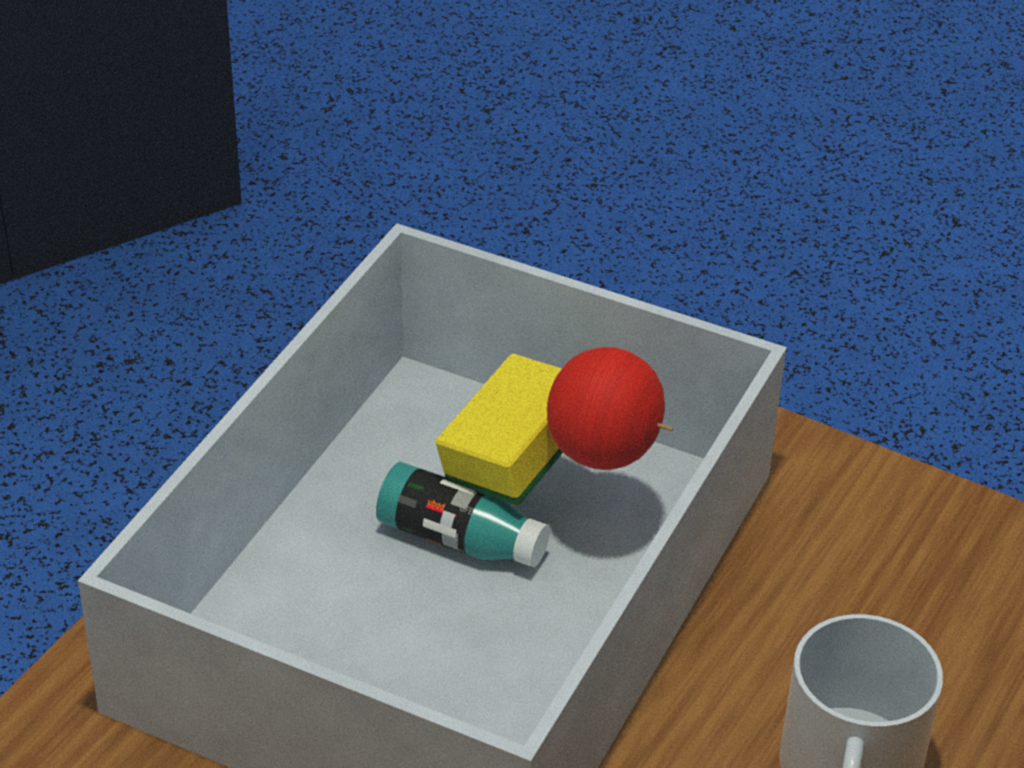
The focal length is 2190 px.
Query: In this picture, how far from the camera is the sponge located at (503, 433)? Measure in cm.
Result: 145 cm
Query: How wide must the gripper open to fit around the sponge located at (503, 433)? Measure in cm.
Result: 9 cm
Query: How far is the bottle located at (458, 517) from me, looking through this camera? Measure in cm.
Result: 147 cm
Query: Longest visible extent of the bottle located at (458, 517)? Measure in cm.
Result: 12 cm
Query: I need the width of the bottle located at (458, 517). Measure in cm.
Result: 4 cm
